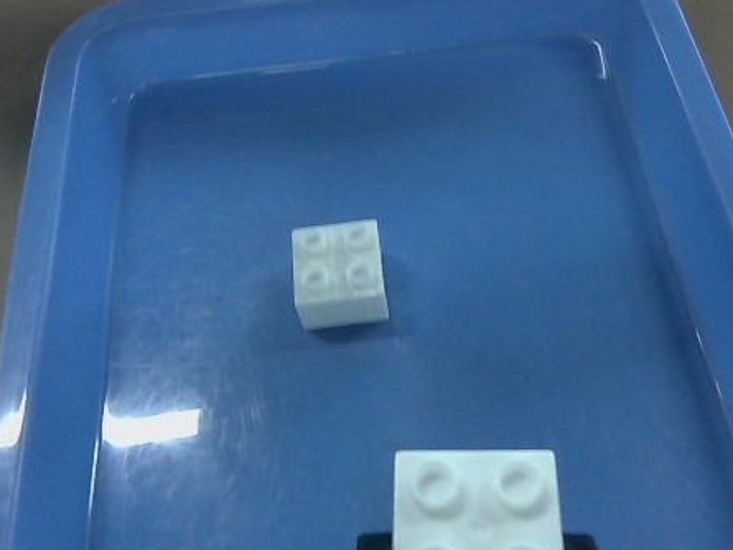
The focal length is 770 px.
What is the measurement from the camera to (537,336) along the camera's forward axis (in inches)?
10.74

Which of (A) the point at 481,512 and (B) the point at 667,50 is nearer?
(A) the point at 481,512

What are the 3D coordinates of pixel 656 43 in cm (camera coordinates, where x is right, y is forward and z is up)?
(11.8, 30.9, 9.4)

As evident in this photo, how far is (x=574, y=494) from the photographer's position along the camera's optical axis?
0.792 ft

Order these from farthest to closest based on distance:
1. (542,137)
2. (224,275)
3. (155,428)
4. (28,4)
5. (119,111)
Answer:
(28,4) > (119,111) > (542,137) > (224,275) > (155,428)

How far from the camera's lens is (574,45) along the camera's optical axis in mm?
348

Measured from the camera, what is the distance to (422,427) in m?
0.259

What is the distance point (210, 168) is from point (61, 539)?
15.6 cm

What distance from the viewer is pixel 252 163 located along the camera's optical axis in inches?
12.96

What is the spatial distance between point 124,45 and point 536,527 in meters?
0.287

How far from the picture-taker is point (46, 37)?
0.385 meters

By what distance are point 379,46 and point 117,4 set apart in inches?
4.51

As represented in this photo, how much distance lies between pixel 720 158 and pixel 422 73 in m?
0.137

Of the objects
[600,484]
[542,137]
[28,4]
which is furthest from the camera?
[28,4]

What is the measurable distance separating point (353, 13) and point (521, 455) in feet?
0.812

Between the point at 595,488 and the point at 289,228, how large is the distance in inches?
6.01

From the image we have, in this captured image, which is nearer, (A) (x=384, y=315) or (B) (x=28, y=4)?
(A) (x=384, y=315)

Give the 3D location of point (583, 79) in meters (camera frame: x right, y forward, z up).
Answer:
(0.096, 0.336, 0.086)

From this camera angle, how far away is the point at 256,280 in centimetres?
29.8

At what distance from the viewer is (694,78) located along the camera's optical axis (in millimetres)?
293

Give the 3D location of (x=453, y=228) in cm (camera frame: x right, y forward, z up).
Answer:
(3.4, 30.2, 1.9)

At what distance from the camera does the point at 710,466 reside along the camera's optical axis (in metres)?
0.241
